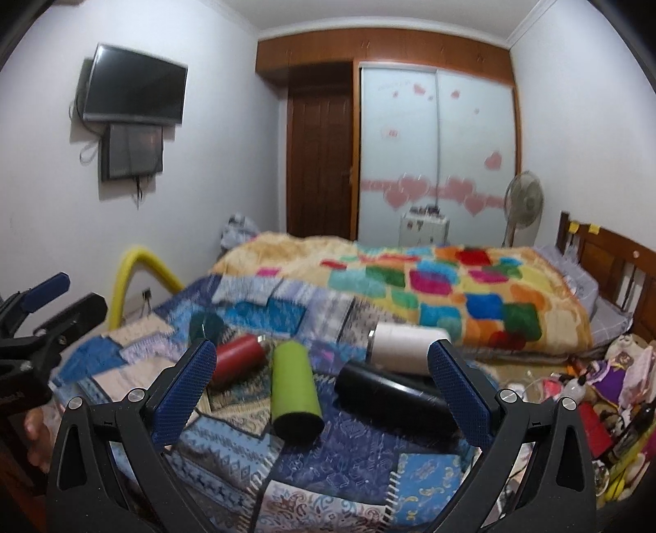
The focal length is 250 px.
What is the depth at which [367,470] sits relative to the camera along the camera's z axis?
23.6 centimetres

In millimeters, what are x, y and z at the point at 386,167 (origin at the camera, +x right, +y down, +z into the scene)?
(578, -918, 2045)

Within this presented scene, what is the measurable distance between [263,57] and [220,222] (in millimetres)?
1813

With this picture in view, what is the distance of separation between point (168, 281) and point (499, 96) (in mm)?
3096

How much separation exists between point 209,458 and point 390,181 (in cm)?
224.6

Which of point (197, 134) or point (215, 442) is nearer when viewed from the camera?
point (215, 442)

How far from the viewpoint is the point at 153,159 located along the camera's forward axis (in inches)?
43.06

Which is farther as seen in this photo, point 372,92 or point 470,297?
point 372,92

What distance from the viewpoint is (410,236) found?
5.949ft

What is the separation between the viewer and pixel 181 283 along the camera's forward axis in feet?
5.046

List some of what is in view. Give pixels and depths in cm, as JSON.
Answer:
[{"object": "black cup", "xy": [393, 396], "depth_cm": 29.6}]

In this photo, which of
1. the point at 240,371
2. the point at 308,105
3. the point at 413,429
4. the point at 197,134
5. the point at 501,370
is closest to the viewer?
the point at 413,429

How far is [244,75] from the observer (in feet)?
5.866

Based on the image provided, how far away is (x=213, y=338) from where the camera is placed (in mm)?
437

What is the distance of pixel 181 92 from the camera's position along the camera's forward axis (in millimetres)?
1118

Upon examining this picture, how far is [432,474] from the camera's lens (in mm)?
217

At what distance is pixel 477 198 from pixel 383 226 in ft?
3.064

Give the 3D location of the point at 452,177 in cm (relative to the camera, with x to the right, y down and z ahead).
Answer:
(114.1, -82.1, 189.0)
